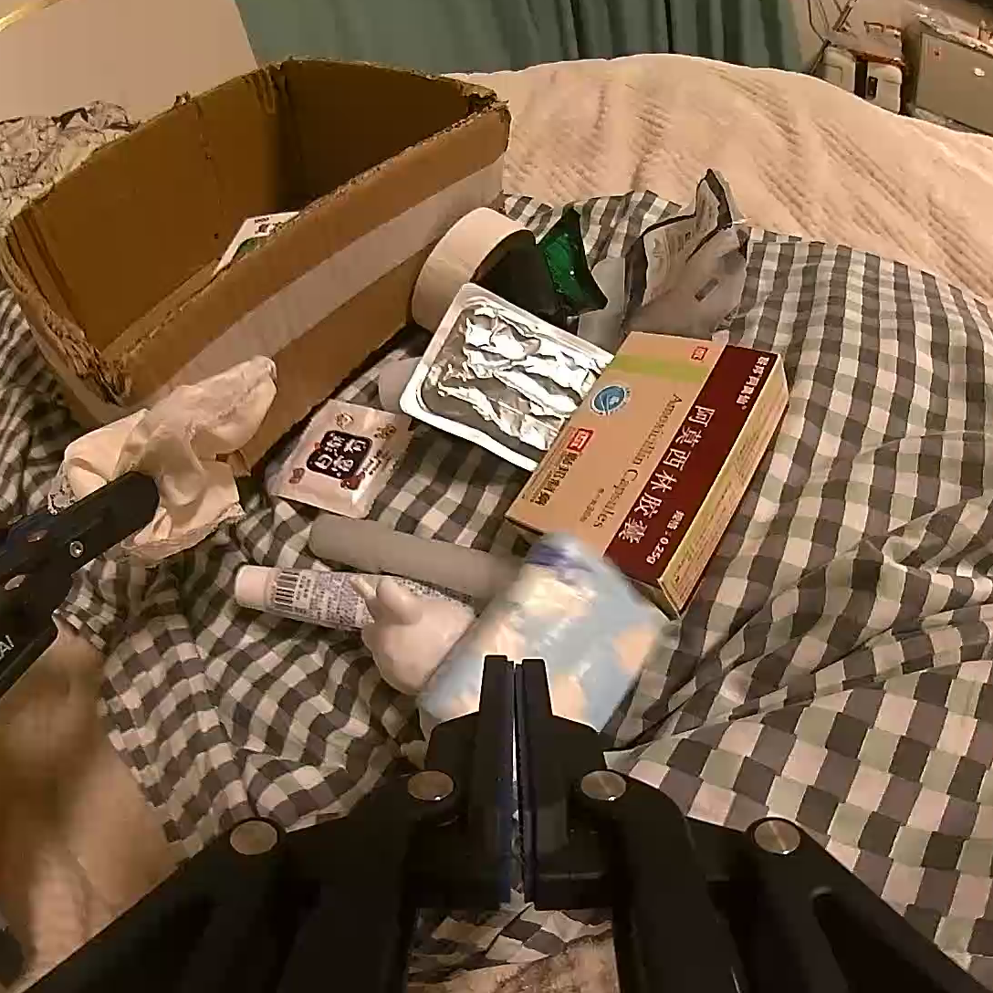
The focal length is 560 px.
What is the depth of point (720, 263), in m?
0.23
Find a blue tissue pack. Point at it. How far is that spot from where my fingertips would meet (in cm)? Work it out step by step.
Where the fingertips would meet: at (513, 682), depth ~ 12.9 cm
Blue tissue pack: at (564, 628), depth ~ 16.5 cm
Forward = object depth - fingertip depth = 16.5 - 12.9 = 3.6 cm
Right of the fingertips ~ 1.5 cm
Down from the fingertips ~ -0.7 cm
Total distance = sqrt(forward**2 + right**2 + down**2) = sqrt(3.6**2 + 1.5**2 + (-0.7)**2) = 4.0 cm
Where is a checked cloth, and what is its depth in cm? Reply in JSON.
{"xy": [920, 554], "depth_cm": 14.8}
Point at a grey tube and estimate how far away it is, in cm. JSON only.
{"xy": [401, 554], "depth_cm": 24.0}
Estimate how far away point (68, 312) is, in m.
0.29
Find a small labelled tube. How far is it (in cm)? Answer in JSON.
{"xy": [299, 596], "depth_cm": 22.7}
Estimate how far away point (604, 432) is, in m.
0.21
